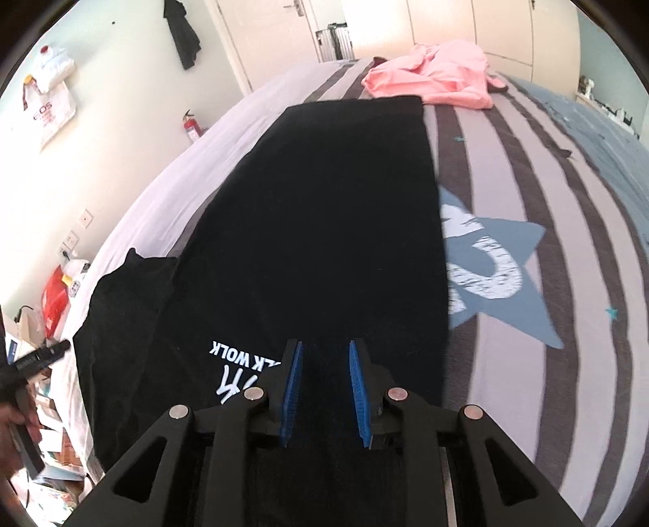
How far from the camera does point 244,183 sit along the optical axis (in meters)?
0.301

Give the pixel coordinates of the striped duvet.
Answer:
(547, 202)

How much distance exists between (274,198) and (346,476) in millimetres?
272

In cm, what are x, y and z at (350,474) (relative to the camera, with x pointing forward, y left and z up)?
(12.2, -1.6, -12.2)

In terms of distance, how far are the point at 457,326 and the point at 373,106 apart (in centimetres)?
41.7

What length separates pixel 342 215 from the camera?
0.773 feet

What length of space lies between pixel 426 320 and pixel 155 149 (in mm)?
2104

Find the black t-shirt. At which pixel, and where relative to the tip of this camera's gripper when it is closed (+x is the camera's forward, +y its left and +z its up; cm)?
(324, 223), offset (10.5, 0.1, 8.9)

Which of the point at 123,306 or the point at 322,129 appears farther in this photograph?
the point at 322,129

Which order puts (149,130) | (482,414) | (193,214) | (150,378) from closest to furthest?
(482,414), (150,378), (193,214), (149,130)

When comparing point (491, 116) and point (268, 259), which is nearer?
point (268, 259)

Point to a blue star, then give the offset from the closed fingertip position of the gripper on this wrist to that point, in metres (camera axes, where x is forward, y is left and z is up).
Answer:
(499, 276), offset (0.040, -0.141, 0.039)

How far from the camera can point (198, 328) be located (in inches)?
7.92

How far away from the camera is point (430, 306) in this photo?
170 millimetres

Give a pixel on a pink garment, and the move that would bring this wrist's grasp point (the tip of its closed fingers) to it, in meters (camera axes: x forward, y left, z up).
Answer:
(438,77), offset (0.234, -0.242, 0.469)

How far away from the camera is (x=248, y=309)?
7.94 inches

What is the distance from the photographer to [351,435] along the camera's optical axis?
13.6 centimetres

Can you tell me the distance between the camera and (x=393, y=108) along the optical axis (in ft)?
1.186

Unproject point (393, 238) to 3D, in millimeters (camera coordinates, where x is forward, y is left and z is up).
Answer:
(209, -59, 36)

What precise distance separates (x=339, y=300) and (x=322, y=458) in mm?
115

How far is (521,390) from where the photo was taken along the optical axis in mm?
120
